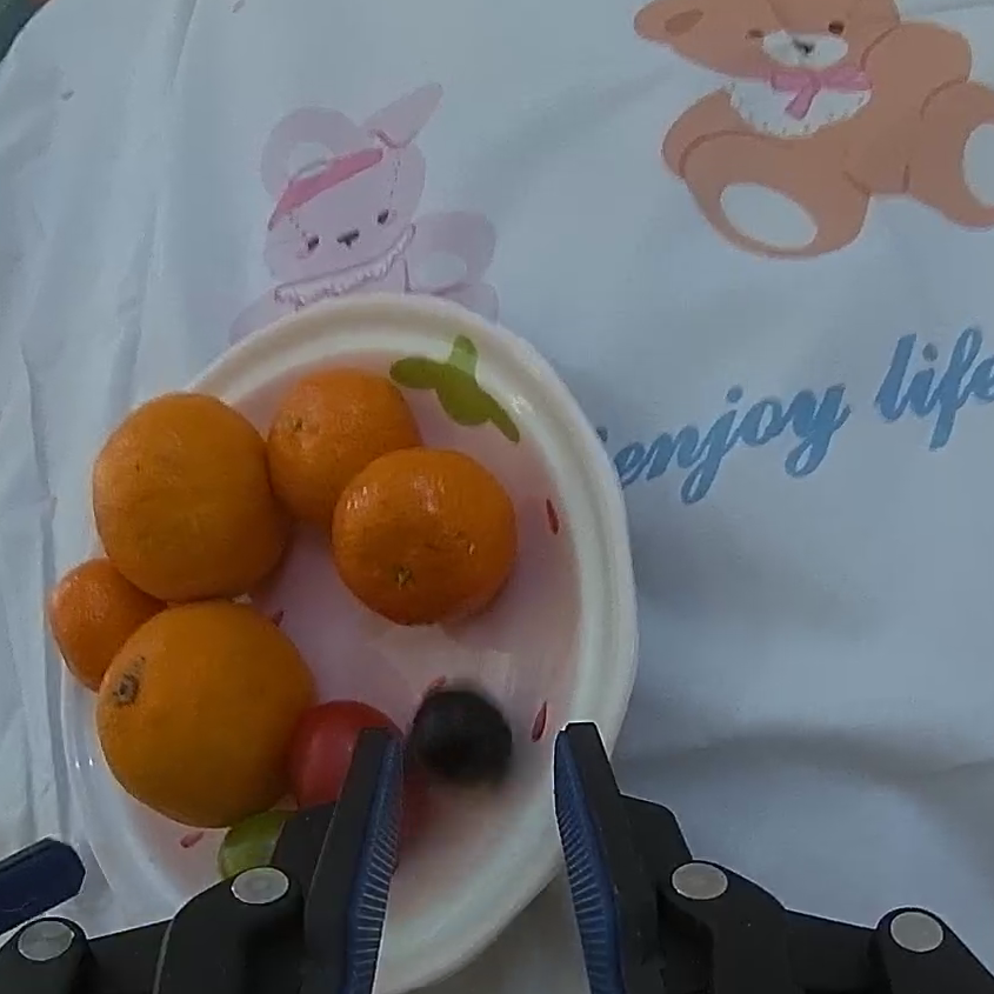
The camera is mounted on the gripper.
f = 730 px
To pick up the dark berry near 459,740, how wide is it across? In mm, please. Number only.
23

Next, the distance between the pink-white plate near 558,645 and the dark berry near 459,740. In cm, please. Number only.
3.1

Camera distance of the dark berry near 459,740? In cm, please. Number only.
16.0

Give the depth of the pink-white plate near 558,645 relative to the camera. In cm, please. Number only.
16.1

